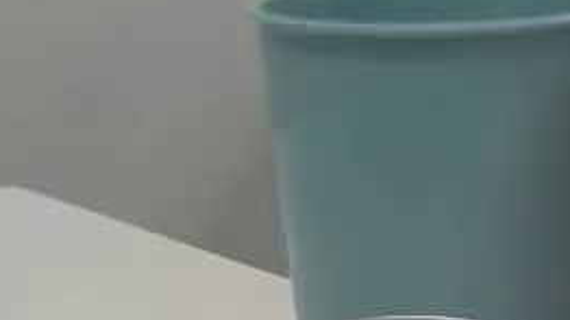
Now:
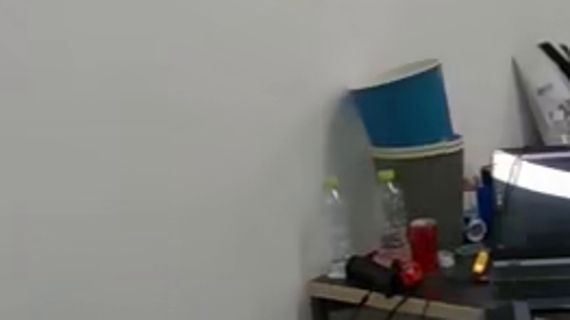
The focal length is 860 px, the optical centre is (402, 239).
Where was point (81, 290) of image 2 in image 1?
[131, 33]
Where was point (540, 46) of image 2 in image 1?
out of view
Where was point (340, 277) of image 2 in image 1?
hidden
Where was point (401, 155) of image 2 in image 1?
out of view
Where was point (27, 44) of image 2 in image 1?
out of view
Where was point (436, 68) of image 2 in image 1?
out of view
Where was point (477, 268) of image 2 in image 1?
hidden
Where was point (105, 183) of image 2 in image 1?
out of view
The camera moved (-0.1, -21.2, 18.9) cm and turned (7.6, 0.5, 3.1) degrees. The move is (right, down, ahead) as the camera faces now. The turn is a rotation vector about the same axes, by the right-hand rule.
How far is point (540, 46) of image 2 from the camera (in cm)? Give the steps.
In image 1: out of view, so can't triangulate
Depth by eye: about 236.5 cm
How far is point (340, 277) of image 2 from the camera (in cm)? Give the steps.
In image 1: hidden, so can't triangulate
Depth by eye: about 173.2 cm
